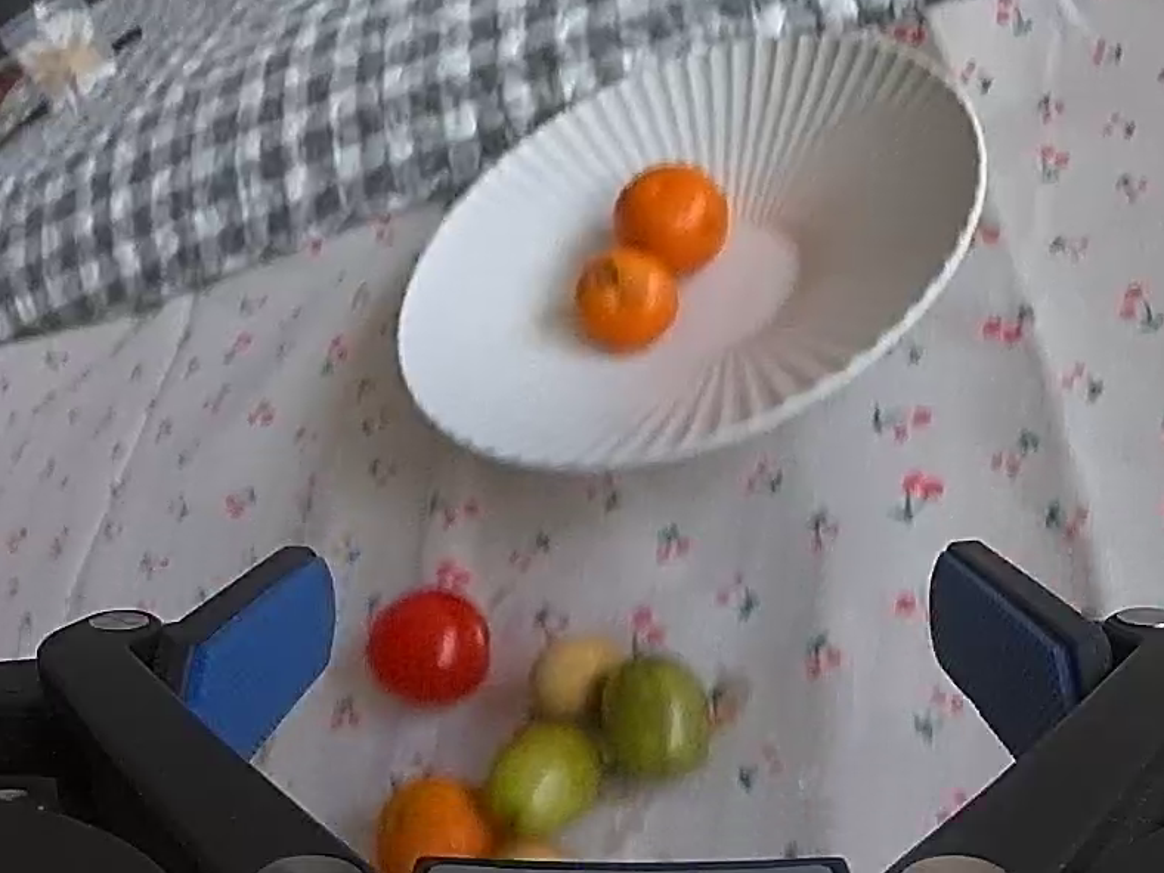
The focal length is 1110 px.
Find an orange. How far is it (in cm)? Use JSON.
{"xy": [628, 297], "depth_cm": 38.1}
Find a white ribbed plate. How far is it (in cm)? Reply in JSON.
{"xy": [841, 151], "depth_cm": 40.5}
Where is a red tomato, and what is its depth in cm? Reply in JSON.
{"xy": [430, 644], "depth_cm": 31.1}
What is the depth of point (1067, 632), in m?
0.10
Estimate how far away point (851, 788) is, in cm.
24.9
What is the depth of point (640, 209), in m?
0.40
